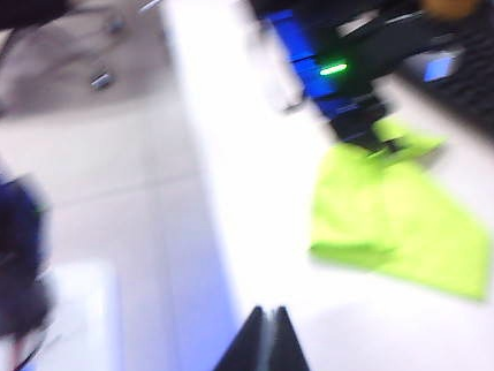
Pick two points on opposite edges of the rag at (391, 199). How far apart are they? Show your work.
Actual span ≈ 19.1 cm
Endpoints: (316, 180), (483, 223)
Apparent span = √((483 − 316)² + (223 − 180)²) = 172 px
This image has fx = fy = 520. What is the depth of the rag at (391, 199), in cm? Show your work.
Depth = focal length × actual span / apparent span = 520 × 19.1 / 172 = 57.7 cm
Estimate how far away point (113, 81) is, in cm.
205.0
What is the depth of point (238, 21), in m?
0.92
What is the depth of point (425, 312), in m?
0.51
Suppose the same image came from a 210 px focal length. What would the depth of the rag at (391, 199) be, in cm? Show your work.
Depth = focal length × actual span / apparent span = 210 × 19.1 / 172 = 23.3 cm
